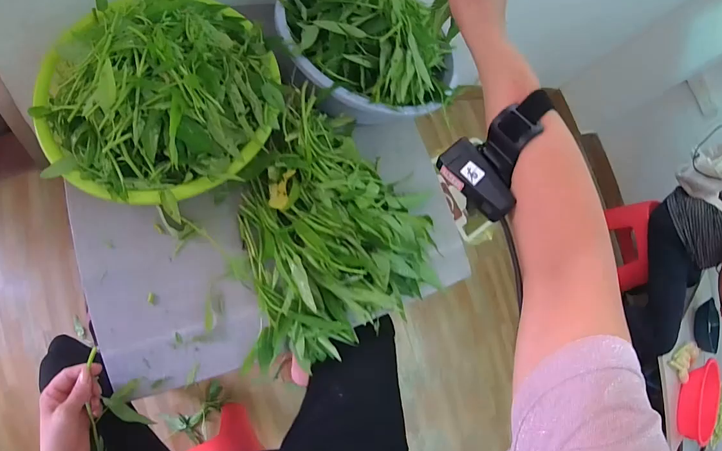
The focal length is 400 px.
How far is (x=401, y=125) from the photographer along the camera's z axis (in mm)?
673

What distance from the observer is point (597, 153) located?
5.882 ft

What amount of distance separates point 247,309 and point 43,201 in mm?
734

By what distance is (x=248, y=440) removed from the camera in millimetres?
734

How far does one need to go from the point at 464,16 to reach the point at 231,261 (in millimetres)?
387

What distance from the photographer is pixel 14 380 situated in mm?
575

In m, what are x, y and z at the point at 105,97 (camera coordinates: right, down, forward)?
(-0.240, -0.124, 0.305)

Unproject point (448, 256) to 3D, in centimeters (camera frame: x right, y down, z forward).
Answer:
(14.3, 5.1, 63.8)

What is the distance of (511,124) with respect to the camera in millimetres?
294

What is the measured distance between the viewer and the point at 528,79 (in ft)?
0.983

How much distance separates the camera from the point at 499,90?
307mm

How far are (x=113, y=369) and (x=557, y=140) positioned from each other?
52.2 centimetres

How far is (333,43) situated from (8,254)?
86.6cm

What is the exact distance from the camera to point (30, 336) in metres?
0.647

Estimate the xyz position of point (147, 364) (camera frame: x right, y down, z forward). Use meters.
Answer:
(-0.255, 0.169, 0.408)

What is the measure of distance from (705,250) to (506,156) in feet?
4.264

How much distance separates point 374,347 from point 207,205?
0.303m

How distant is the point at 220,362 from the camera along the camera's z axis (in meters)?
0.449
